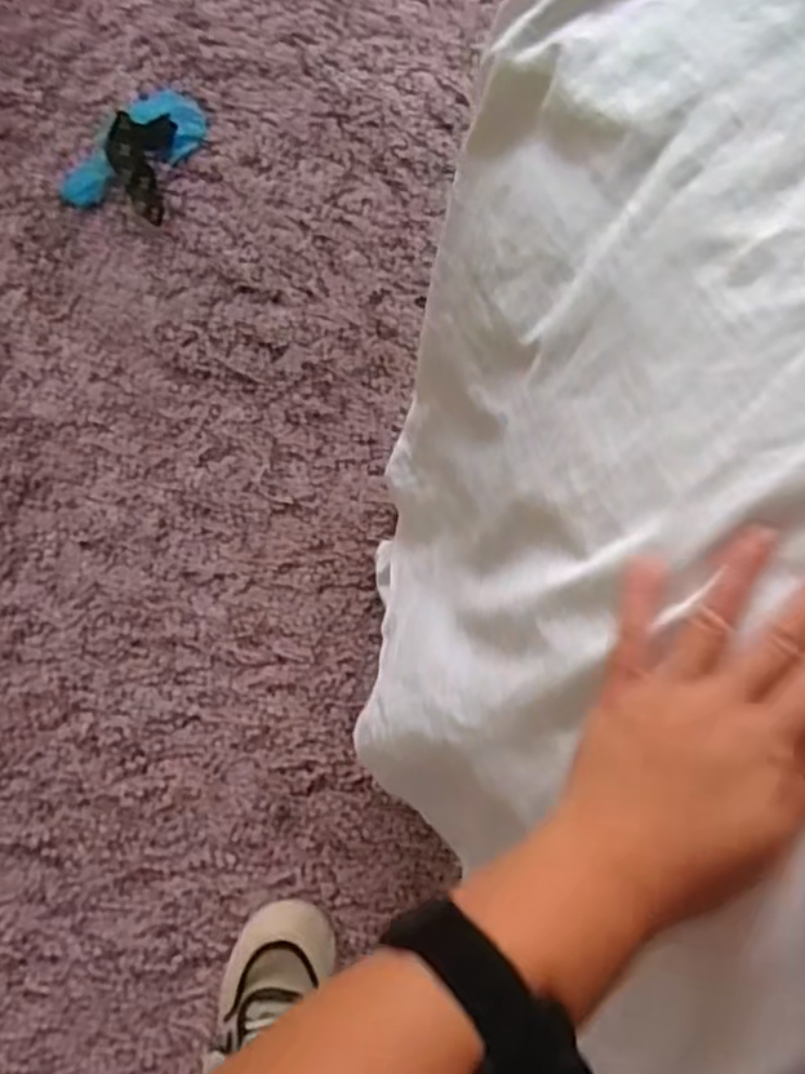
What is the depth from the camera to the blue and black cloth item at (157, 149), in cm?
89.0
